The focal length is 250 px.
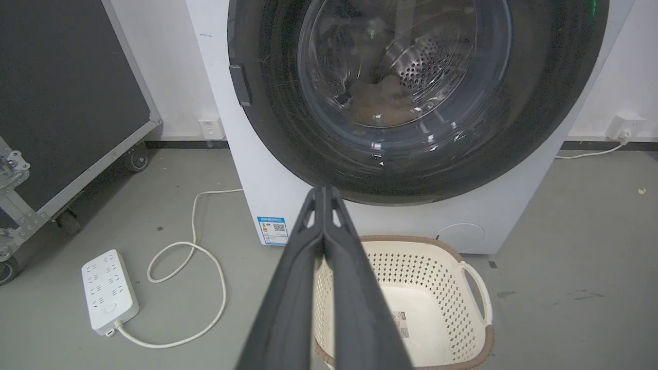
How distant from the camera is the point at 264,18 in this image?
1.095ft

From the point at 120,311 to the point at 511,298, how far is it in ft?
3.02

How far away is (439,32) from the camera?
36.7 cm

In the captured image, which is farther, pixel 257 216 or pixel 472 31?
pixel 257 216

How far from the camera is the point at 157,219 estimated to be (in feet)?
2.78

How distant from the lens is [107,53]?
33.18 inches

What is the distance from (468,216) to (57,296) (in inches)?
42.40

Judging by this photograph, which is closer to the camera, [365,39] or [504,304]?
[365,39]

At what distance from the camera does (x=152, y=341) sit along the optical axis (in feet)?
1.77

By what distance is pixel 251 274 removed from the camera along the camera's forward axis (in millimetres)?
656

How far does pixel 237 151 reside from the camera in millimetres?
499

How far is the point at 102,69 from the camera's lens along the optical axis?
2.724ft

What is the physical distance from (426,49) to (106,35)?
1081 mm

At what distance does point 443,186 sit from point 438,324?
307 mm

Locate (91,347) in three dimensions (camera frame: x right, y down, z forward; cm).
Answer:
(-53.8, 38.3, 53.4)

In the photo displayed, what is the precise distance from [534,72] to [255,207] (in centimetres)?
56.8

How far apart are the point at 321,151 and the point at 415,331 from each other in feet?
1.39

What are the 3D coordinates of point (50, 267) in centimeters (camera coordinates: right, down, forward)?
(-84.4, 26.9, 71.2)

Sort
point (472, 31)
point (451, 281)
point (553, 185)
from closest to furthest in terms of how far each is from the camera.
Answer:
1. point (472, 31)
2. point (451, 281)
3. point (553, 185)

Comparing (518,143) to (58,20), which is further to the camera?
(58,20)

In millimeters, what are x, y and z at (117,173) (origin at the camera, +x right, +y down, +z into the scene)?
(-940, -27, 1094)

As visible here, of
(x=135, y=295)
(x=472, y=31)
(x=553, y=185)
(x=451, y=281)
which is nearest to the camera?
(x=472, y=31)

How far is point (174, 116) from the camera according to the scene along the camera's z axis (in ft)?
3.69
